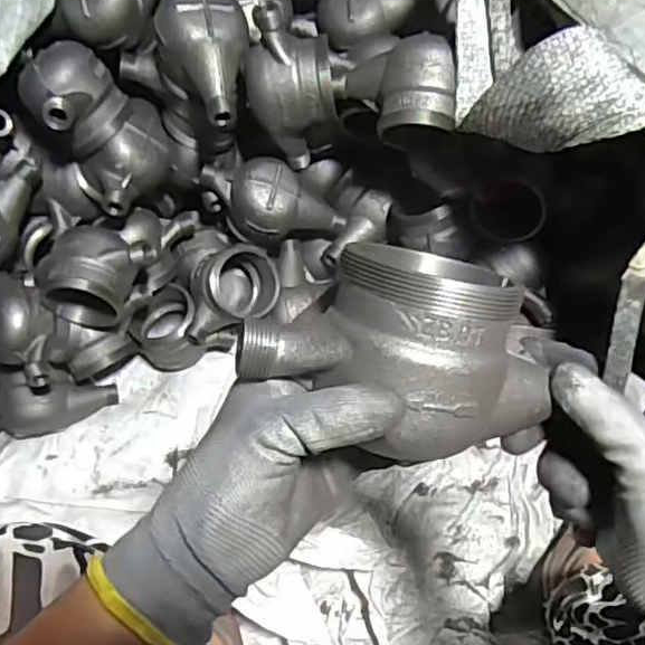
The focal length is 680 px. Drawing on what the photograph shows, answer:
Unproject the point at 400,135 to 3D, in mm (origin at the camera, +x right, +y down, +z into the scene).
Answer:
(75, -176, 660)

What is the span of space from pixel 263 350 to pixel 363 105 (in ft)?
1.455

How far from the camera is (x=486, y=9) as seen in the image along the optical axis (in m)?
0.570

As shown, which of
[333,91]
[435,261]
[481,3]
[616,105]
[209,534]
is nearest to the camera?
[209,534]

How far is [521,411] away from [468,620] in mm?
506

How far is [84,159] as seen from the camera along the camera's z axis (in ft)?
2.403

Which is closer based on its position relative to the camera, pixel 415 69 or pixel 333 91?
pixel 415 69

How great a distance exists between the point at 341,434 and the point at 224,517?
0.056 metres

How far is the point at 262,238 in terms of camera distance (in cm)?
78.3

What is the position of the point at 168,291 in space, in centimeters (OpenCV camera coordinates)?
(-18.1, -3.5, 81.6)

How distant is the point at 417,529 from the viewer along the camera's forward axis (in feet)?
2.337

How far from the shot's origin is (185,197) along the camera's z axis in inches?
33.48

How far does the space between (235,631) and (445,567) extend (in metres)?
0.230

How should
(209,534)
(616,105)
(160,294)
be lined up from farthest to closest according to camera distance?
1. (160,294)
2. (616,105)
3. (209,534)

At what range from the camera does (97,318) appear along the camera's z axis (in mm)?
728

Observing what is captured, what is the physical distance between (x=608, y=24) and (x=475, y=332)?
45.0cm

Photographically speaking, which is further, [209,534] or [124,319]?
[124,319]

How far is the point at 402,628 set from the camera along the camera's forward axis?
2.186ft

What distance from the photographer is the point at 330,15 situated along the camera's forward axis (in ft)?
2.385

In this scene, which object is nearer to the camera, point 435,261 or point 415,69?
point 435,261

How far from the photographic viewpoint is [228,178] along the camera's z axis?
2.476ft

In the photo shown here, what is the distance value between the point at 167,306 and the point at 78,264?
0.579 feet

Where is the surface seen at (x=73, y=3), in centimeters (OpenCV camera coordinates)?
(-23.2, -29.6, 67.9)
